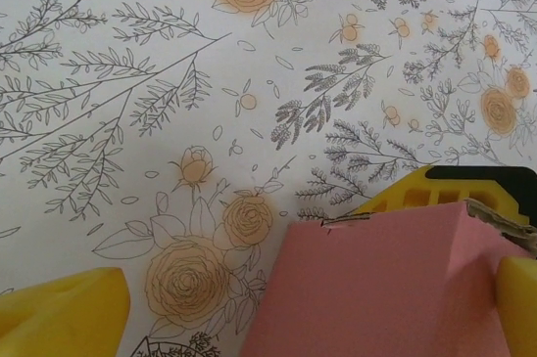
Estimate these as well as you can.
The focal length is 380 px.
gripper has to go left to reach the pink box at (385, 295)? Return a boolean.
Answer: False
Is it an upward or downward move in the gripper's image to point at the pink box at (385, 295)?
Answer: Down
